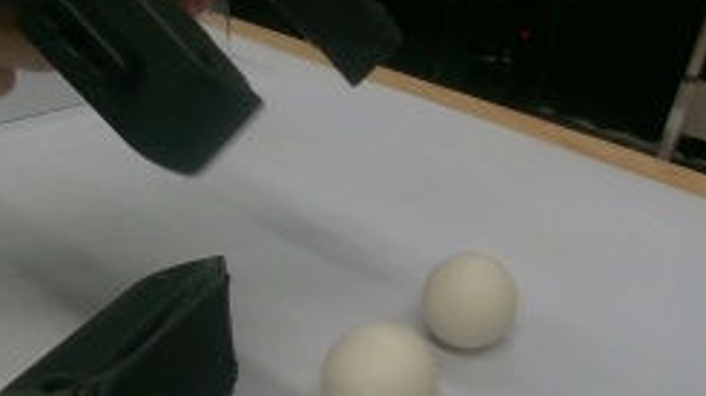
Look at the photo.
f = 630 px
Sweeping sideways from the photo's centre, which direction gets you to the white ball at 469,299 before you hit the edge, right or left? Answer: right
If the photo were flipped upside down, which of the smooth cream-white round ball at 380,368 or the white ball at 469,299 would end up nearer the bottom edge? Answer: the white ball
